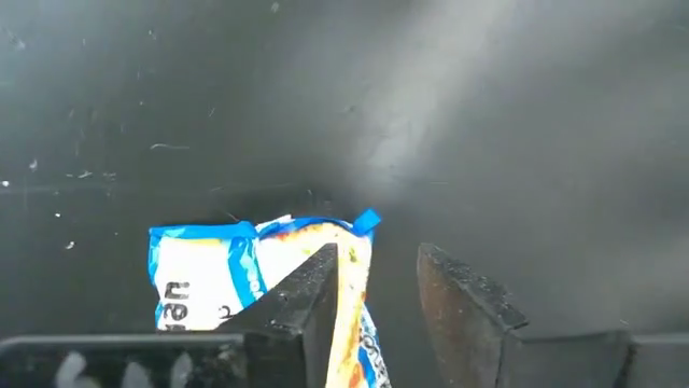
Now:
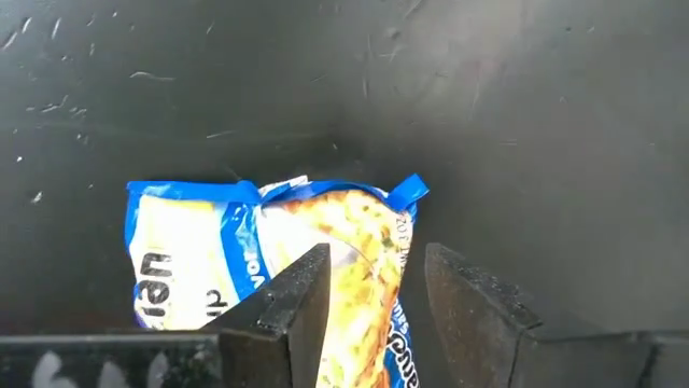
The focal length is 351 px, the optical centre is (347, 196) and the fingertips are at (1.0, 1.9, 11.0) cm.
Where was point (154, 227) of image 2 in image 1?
[173, 261]
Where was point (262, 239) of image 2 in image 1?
[260, 264]
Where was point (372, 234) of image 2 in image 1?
[342, 254]
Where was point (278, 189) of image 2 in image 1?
[269, 226]
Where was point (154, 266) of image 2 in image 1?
[174, 292]
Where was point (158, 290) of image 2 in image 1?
[179, 310]
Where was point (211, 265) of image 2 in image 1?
[221, 286]
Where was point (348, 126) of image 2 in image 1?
[318, 176]
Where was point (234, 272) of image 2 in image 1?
[239, 290]
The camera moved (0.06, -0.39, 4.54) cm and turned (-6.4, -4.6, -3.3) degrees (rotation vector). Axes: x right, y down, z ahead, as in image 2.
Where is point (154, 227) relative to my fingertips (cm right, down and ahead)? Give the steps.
Same point in image 1: (173, 261)
Lens distortion: small
Without the rotation = (173, 261) rotated by (6.4, 4.6, 3.3) degrees = (207, 211)
Parallax in x = 207 - 154 = 53 px
Pixels from centre = 207 - 347 = -140 px
Depth = (focal length * move right - pixels from centre * move ahead) / parallax = (351 * 0.06 - (-140) * 4.54) / 53 = (21.06 - (-635.6)) / 53 = 656.66 / 53 = 12.4 cm
Right of the camera = (x - centre x) * depth / focal length = (154 - 347) * 12.4 / 351 = -6.8 cm
Down from the camera = (y - centre y) * depth / focal length = (227 - 196) * 12.4 / 351 = 1.1 cm
Offset = (right, down, depth) - fingertips = (-6.8, 1.1, 12.4) - (1.0, 1.9, 11.0) = (-7.8, -0.8, 1.4) cm
Would closing now pinch that exact spot? no
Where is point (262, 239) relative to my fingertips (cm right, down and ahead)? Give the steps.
Same point in image 1: (260, 264)
Lens distortion: small
Without the rotation = (260, 264) rotated by (6.4, 4.6, 3.3) degrees = (288, 219)
Parallax in x = 288 - 262 = 26 px
Pixels from centre = 288 - 347 = -59 px
Depth = (focal length * move right - pixels from centre * move ahead) / parallax = (351 * 0.06 - (-59) * 4.54) / 26 = (21.06 - (-267.86)) / 26 = 288.92 / 26 = 11.1 cm
Right of the camera = (x - centre x) * depth / focal length = (262 - 347) * 11.1 / 351 = -2.7 cm
Down from the camera = (y - centre y) * depth / focal length = (239 - 196) * 11.1 / 351 = 1.4 cm
Offset = (right, down, depth) - fingertips = (-2.7, 1.4, 11.1) - (1.0, 1.9, 11.0) = (-3.7, -0.5, 0.1) cm
Would closing now pinch that exact spot? maybe
